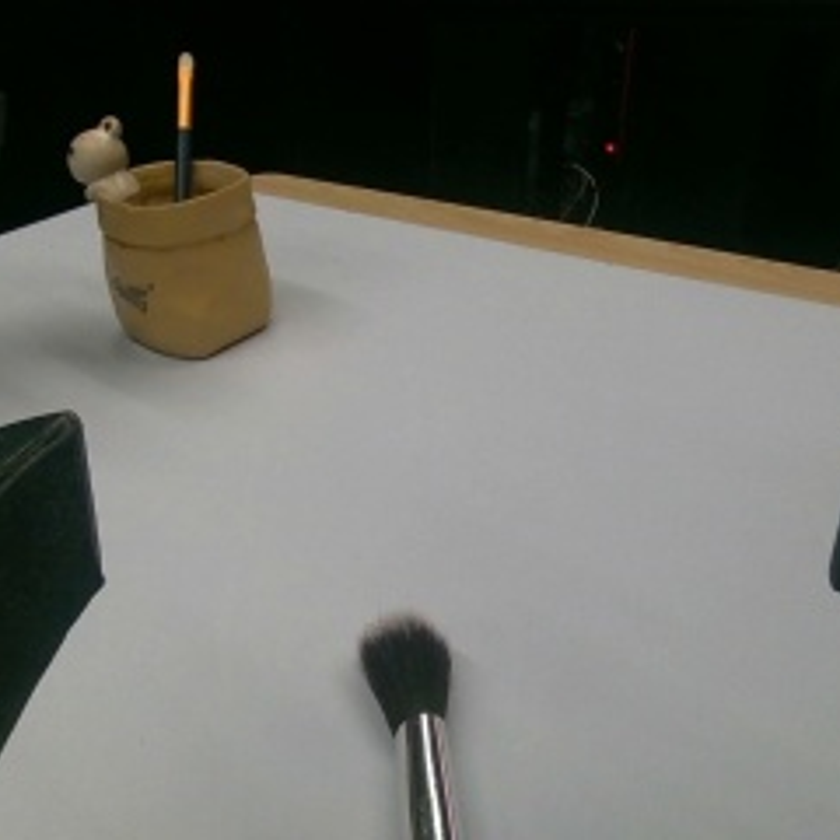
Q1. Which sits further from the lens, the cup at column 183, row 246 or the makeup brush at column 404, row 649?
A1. the cup

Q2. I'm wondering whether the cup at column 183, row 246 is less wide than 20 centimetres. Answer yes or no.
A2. yes

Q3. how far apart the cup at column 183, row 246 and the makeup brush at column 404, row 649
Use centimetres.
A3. about 22.3 centimetres

